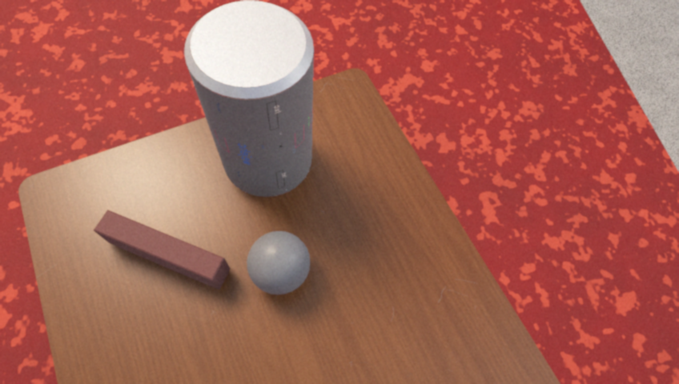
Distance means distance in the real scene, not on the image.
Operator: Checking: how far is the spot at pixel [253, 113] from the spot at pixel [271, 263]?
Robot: Approx. 90 millimetres.
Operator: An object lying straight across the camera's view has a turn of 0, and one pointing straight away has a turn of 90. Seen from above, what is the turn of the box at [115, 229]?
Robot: Approx. 22°.
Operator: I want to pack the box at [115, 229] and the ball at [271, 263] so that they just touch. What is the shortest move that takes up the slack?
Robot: Approx. 14 millimetres.
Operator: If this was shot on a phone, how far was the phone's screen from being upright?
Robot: Approx. 64°.
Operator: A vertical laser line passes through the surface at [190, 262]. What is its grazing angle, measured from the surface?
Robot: Approx. 90°.
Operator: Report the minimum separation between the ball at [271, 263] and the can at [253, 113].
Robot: Approx. 34 millimetres.
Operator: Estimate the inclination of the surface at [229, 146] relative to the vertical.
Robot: Approx. 0°.
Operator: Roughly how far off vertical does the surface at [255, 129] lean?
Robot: Approx. 0°.
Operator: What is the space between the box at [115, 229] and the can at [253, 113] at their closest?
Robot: Approx. 53 millimetres.
